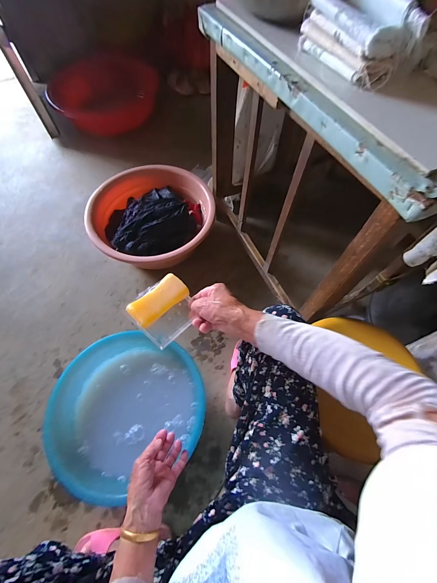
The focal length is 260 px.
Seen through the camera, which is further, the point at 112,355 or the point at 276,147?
the point at 276,147

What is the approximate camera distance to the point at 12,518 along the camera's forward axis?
2.184ft

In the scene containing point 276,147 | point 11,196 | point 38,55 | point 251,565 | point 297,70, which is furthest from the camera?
point 38,55

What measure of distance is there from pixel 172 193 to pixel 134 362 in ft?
2.157

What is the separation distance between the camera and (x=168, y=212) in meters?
0.881

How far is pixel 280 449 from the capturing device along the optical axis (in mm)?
403

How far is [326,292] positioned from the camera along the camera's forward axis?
57.1cm

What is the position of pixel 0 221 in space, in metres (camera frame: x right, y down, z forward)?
(-0.873, -0.279, 1.028)

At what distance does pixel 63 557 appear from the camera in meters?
0.384

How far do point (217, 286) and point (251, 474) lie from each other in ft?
1.013

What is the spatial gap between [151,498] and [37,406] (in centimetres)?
58.8

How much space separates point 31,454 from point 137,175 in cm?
97.2

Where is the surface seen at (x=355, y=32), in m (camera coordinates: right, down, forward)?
(0.192, -0.365, 0.362)

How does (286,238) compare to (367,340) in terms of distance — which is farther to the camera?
(286,238)

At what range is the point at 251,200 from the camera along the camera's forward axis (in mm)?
1102

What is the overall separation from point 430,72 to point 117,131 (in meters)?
1.452

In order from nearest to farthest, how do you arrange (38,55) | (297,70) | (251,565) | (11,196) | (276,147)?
(251,565), (297,70), (276,147), (11,196), (38,55)

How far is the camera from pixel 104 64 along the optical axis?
1.298 metres

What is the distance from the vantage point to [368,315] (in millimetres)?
905

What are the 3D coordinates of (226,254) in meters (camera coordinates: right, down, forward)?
(0.030, -0.141, 0.970)

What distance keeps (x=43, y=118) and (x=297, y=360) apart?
1521 mm

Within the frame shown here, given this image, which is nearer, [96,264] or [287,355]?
[287,355]

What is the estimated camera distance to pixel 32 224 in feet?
3.354
